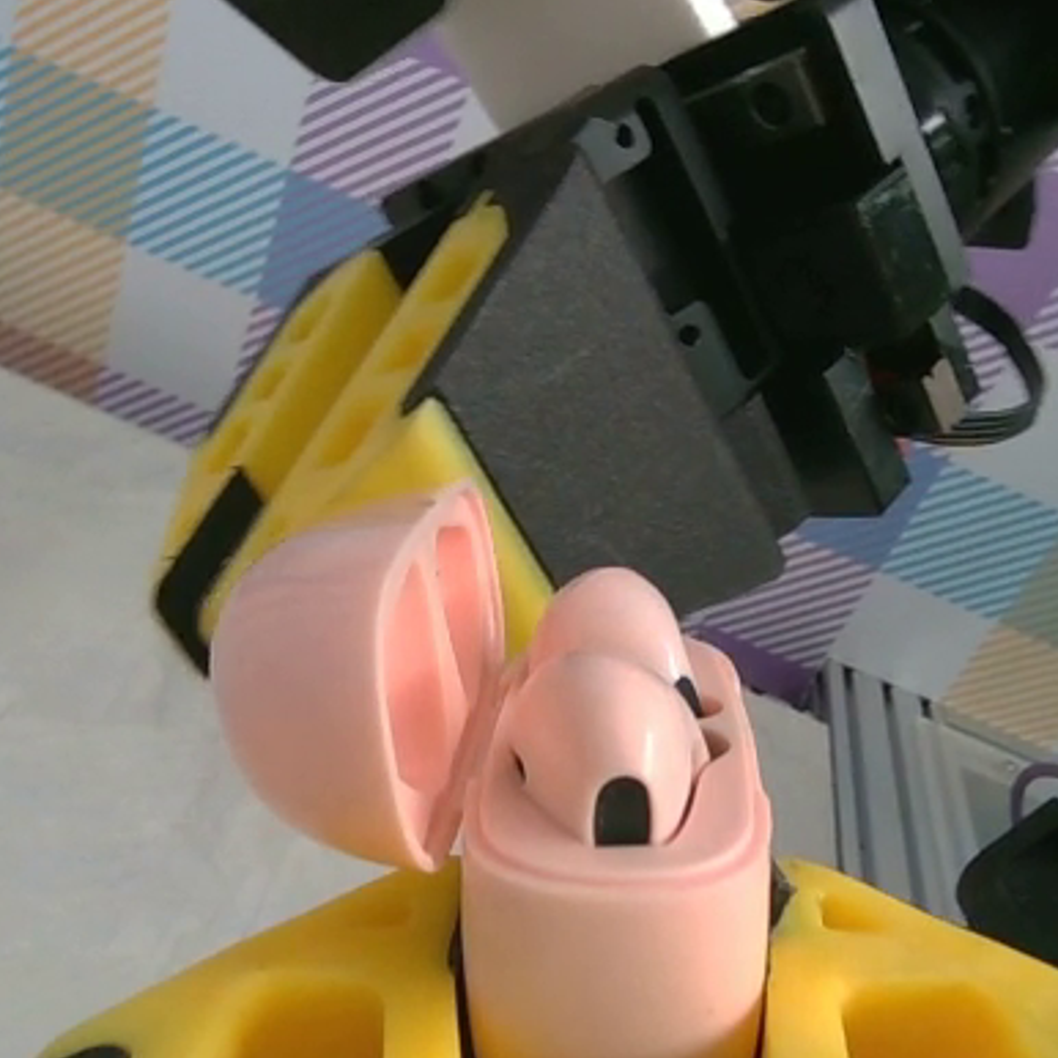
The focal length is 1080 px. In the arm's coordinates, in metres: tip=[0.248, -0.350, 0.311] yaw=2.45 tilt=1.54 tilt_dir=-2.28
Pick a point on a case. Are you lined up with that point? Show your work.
Case: at (612, 946)
Going straight down, the gripper lands at: (618, 931)
Offset right in the picture: about -0.010 m
Offset up in the picture: about -0.023 m
Picture right, in the arm's axes = (cos(yaw), sin(yaw)) = (cos(2.45), sin(2.45)) = (-0.770, 0.638)
Picture up, in the arm's axes = (-sin(yaw), cos(yaw)) = (-0.638, -0.770)
Move = offset right * picture right + offset up * picture up = -0.010 * (-0.770, 0.638) + (-0.023) * (-0.638, -0.770) = (0.022, 0.011) m
Target = tip + move = (0.248, -0.350) + (0.022, 0.011) = (0.270, -0.339) m
Distance to move = sqrt(0.022^2 + 0.011^2) = 0.025 m
Lined up (within 0.02 m)? 0.025 >= 0.02, so no
